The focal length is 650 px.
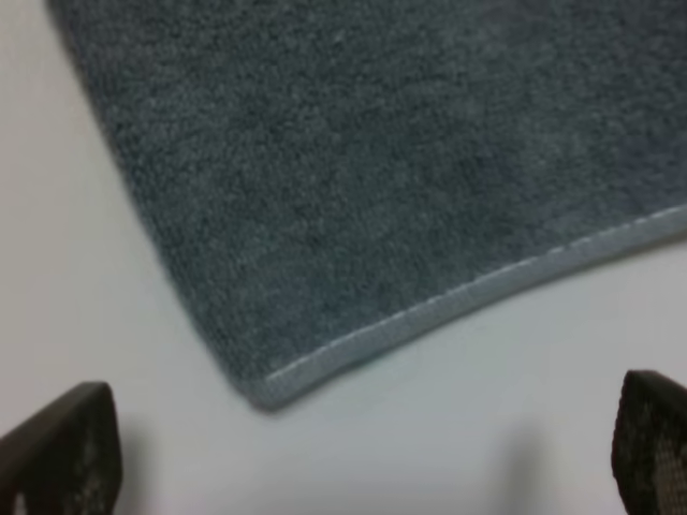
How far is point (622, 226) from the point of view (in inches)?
6.15

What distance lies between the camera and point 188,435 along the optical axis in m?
0.15

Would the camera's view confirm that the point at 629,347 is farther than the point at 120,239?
Yes

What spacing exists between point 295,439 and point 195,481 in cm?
2.5

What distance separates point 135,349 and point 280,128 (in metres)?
0.06

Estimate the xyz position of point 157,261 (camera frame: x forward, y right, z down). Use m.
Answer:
(0.146, -0.042, 0.001)

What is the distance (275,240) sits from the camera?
144 millimetres

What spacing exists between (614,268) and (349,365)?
72 millimetres

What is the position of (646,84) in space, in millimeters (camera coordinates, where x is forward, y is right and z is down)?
(153, 70, -40)

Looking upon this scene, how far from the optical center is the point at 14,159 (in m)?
0.14

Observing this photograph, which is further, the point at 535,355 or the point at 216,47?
the point at 535,355

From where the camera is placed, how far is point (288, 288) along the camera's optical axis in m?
0.14

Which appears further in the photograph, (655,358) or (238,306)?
(655,358)

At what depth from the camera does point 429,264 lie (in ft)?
0.50

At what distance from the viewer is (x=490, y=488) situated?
0.552 ft

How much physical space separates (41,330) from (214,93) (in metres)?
0.06

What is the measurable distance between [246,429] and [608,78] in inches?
4.62

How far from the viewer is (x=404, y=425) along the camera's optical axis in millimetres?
162

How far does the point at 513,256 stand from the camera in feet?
0.51

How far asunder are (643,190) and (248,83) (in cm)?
9.5

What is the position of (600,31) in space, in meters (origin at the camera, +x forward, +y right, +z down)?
(0.151, 0.058, -0.052)
